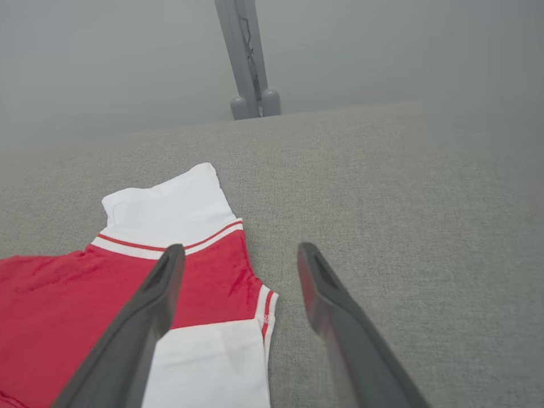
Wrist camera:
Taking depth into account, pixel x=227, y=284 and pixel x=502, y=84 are 66.8 centimeters apart.
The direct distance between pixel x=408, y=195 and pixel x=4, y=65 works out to 83.8 centimeters.
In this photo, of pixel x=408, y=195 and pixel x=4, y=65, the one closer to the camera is pixel x=408, y=195.
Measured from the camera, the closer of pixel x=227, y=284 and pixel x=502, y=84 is pixel x=227, y=284.
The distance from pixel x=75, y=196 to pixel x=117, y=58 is 39.3 centimeters.
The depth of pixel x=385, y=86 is 60.7 centimeters.
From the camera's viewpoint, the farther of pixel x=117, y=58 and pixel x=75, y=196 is pixel x=117, y=58.
